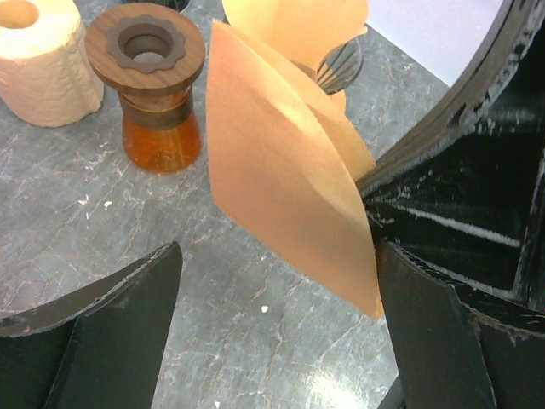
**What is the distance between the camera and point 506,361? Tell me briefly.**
2.4 inches or so.

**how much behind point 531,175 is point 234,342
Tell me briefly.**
Something like 10.3 inches.

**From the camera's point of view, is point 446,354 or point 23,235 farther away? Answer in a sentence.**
Point 23,235 is the more distant one.

